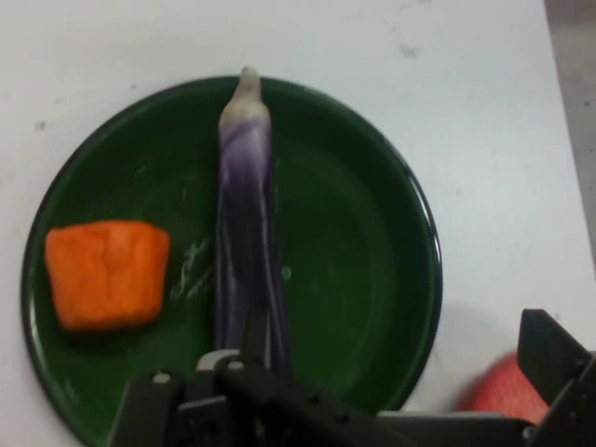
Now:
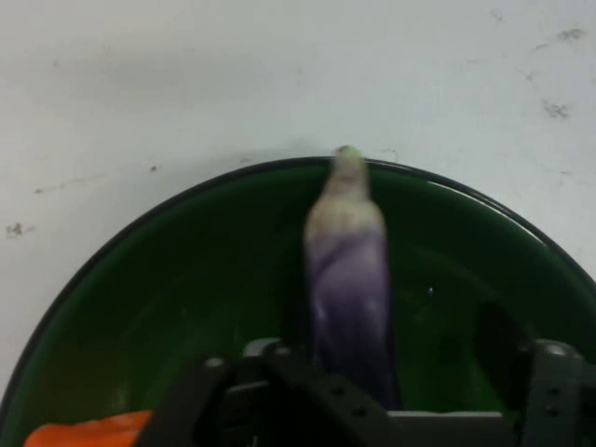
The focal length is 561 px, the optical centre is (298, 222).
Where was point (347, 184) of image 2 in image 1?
[246, 91]
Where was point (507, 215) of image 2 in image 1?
[353, 116]
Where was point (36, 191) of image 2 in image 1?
[49, 100]
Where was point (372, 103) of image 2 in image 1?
[282, 45]
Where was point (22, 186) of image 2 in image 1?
[40, 97]
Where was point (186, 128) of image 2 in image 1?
[152, 60]
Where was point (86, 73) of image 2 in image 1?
[84, 20]
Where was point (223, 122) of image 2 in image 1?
[177, 56]
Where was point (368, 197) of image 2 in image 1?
[259, 99]
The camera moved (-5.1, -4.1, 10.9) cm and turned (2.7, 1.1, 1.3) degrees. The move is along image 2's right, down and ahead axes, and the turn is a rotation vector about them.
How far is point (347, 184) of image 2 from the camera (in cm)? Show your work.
Same point in image 1: (246, 91)
Lens distortion: small
With the camera's turn undone = (246, 91) rotated by (-2.7, -1.1, -1.3) degrees = (233, 120)
Shift in x = 233 - 347 = -114 px
Pixels from centre = 233 - 298 = -65 px
Depth = (focal length × move right - pixels from centre × move ahead) / shift = (561 × (-5.1) - (-65) × 10.9) / (-114) = (-2861.1 - (-708.5)) / (-114) = -2152.6 / (-114) = 18.9 cm
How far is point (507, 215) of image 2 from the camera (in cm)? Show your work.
Same point in image 1: (353, 116)
Lens distortion: small
With the camera's turn undone = (353, 116) rotated by (-2.7, -1.1, -1.3) degrees = (340, 142)
Shift in x = 340 - 507 = -167 px
Pixels from centre = 340 - 298 = 42 px
Depth = (focal length × move right - pixels from centre × move ahead) / shift = (561 × (-5.1) - 42 × 10.9) / (-167) = (-2861.1 - 457.8) / (-167) = -3318.9 / (-167) = 19.9 cm
